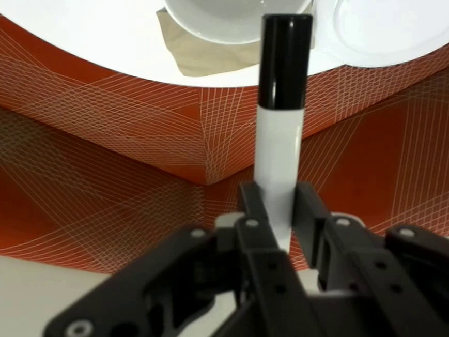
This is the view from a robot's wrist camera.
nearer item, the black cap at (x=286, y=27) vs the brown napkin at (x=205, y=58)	black cap
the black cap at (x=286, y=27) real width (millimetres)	17
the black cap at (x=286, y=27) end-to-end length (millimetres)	33
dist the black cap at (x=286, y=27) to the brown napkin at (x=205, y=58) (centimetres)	33
